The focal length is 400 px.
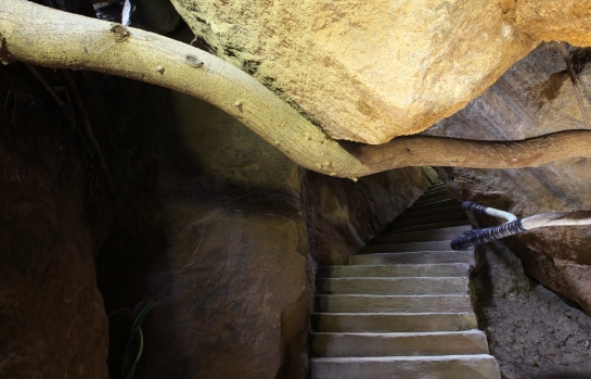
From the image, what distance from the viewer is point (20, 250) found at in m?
1.70

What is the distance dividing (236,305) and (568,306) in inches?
126

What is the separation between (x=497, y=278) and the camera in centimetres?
401

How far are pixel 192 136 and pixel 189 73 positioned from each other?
66.2 inches

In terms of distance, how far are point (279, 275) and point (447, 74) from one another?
1.83 m

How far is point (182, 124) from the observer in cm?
329

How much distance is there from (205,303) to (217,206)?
0.68 m

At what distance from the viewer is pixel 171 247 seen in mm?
2833

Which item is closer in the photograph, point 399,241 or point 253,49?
point 253,49

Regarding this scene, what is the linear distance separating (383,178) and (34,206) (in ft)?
15.8

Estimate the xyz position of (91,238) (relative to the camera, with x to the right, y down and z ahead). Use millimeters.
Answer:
(-1230, 293, 2522)

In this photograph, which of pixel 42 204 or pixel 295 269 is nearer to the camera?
pixel 42 204

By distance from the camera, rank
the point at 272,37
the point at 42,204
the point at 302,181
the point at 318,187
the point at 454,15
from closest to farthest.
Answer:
the point at 454,15, the point at 272,37, the point at 42,204, the point at 302,181, the point at 318,187

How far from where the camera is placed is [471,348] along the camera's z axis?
288 cm

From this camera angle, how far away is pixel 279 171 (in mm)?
3121

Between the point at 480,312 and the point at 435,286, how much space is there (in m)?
0.61

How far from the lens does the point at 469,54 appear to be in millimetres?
1284

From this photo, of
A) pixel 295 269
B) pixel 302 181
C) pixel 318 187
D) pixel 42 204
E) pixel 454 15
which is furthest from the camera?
pixel 318 187

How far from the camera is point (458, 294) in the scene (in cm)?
330

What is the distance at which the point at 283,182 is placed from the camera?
122 inches

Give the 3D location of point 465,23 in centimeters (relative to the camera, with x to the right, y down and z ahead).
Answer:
(52, -51, 120)

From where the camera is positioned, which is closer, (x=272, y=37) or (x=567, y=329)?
(x=272, y=37)

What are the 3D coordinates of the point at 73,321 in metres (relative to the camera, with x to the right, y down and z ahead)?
(-0.98, 0.58, 1.86)
